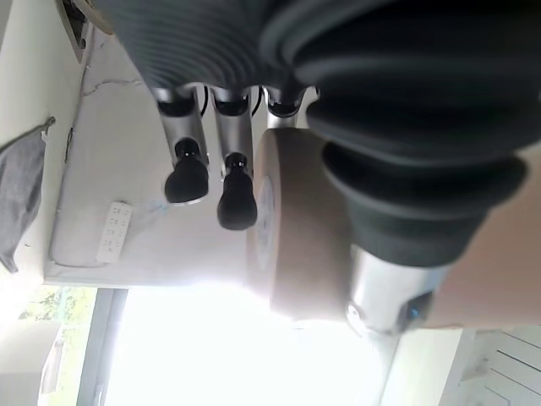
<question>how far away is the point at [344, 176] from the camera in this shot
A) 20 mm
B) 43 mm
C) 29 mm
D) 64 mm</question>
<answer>D</answer>
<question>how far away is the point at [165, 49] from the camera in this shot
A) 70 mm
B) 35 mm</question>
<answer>A</answer>
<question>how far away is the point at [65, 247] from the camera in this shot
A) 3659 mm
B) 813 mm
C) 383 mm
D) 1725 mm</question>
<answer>B</answer>
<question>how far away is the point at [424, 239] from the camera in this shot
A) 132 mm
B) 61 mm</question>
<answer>B</answer>
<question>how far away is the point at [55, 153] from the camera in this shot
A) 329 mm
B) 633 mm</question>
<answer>B</answer>
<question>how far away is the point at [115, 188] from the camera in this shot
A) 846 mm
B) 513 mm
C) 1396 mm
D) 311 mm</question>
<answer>A</answer>
